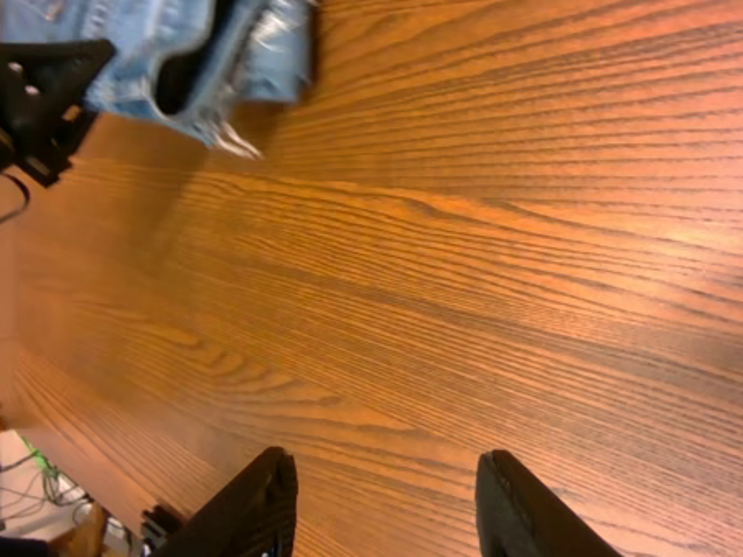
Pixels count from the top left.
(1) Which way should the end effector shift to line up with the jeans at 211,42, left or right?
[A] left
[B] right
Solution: A
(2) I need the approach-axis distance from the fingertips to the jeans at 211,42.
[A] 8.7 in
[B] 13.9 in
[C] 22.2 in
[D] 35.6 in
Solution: B
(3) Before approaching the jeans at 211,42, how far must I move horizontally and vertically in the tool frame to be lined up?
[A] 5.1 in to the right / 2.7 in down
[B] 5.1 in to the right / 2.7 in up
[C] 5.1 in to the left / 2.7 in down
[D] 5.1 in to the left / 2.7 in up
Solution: D
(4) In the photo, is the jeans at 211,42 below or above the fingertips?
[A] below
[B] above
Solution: B
